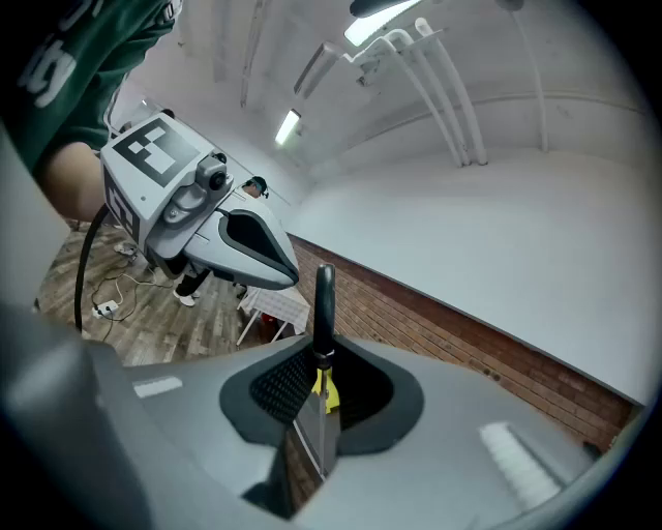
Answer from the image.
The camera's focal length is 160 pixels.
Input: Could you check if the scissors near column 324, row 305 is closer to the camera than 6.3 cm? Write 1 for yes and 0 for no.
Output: 0
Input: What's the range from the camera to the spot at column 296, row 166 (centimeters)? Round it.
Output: 403 cm
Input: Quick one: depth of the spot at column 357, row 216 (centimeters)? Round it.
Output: 210 cm
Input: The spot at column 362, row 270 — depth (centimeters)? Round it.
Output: 173 cm
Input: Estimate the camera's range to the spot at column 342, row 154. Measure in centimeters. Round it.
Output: 279 cm
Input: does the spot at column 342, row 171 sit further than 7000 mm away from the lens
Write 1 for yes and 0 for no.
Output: 0
